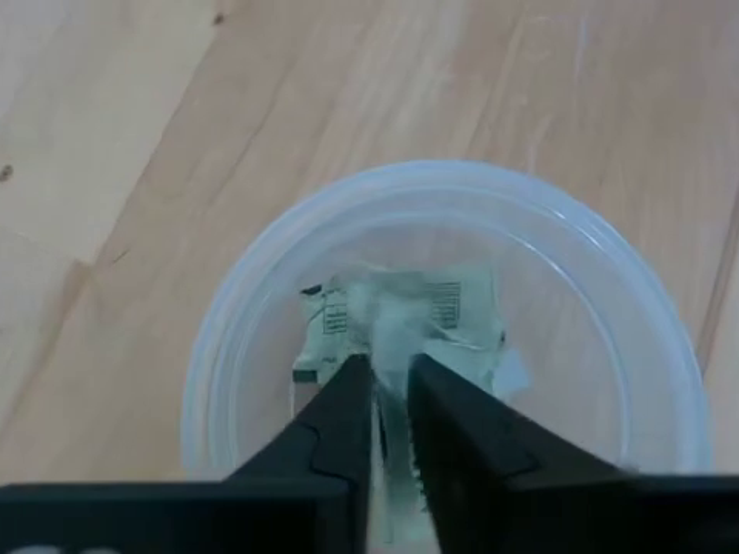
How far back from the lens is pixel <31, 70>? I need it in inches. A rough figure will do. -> 6 in.
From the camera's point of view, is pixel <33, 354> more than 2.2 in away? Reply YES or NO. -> YES.
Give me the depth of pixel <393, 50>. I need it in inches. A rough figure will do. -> 7 in.
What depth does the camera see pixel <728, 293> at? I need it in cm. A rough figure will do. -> 17 cm.
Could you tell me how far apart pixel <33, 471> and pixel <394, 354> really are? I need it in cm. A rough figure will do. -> 11 cm.
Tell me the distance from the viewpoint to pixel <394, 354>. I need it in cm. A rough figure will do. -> 12 cm.
